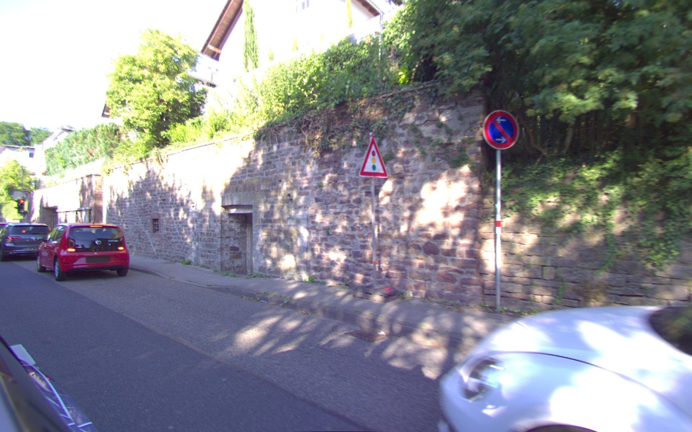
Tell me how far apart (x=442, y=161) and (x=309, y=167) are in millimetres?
3236

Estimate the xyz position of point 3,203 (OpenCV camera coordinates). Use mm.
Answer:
(-44089, -1496, 47066)

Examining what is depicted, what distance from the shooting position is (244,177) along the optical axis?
9.95m

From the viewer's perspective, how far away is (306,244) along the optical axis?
8391 mm

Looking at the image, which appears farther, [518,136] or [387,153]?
[387,153]

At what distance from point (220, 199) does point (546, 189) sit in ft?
28.2

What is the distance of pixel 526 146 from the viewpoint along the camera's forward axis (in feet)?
19.2

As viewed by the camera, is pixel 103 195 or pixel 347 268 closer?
pixel 347 268

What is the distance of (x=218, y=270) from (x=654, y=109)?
10350 mm

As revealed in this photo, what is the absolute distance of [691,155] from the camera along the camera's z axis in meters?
4.66

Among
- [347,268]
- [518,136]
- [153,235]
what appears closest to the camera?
[518,136]

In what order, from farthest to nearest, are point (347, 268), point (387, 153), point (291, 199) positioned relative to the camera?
point (291, 199) > point (347, 268) > point (387, 153)

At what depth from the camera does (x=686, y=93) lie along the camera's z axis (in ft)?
12.0

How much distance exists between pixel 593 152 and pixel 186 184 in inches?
435

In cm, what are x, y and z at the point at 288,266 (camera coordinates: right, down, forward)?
(-127, 122, 878)

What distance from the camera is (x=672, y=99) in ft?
12.4

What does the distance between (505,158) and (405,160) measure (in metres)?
1.69

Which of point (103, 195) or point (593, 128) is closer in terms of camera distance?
point (593, 128)

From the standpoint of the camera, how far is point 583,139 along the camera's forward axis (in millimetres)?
5748

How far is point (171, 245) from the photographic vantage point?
42.3ft

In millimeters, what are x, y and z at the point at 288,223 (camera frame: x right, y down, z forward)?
(-1286, 195, 8813)

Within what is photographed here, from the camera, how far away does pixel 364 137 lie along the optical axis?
7.31 metres

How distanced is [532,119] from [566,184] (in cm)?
108
